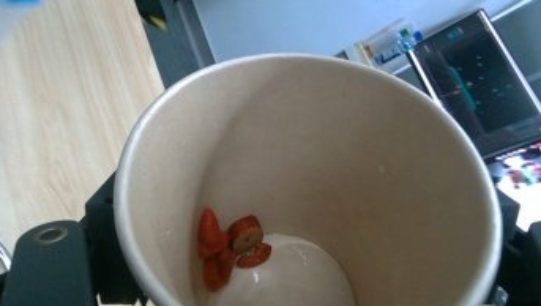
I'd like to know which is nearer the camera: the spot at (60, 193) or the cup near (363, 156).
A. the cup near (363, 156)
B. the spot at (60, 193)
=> A.
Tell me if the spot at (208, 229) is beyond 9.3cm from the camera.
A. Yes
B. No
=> A.
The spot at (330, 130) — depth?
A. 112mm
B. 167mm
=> A.
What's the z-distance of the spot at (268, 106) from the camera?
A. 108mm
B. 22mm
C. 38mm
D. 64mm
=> A.
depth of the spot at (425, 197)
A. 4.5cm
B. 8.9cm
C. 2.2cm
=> B.
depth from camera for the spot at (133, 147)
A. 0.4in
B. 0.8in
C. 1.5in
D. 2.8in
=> D.
